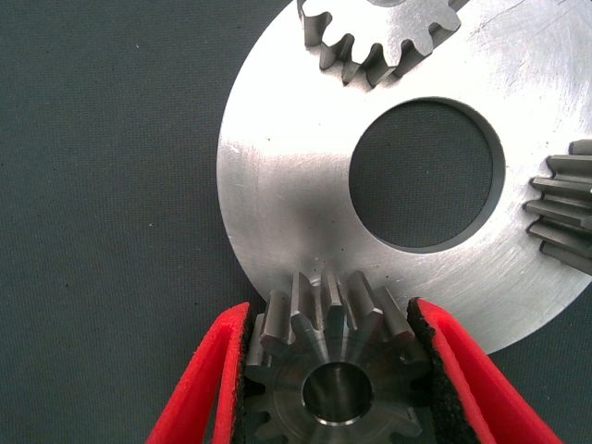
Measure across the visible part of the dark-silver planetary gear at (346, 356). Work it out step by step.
Actual span: about 4.0 cm
Endpoints: (247, 355), (428, 358)
Span in pixels = sqrt((428 - 247)^2 + (358 - 355)^2) = 181 px
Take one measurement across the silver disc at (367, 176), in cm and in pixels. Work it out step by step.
Actual span: about 10.3 cm
Endpoints: (217, 176), (535, 176)
Span in pixels = 535 - 217 = 318 px
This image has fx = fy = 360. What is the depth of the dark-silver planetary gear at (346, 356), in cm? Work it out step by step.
Distance from the camera = focal length * actual span / span in pixels = 360 * 4.0 / 181 = 8.0 cm
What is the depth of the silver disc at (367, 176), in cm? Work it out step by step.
Distance from the camera = focal length * actual span / span in pixels = 360 * 10.3 / 318 = 11.7 cm
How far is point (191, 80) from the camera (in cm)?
11.5
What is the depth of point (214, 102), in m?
0.116
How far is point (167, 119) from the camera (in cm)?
11.8
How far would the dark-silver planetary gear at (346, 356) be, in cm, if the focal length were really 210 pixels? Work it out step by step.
Distance from the camera = focal length * actual span / span in pixels = 210 * 4.0 / 181 = 4.6 cm
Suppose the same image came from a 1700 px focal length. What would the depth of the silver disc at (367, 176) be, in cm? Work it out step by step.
Distance from the camera = focal length * actual span / span in pixels = 1700 * 10.3 / 318 = 55.1 cm
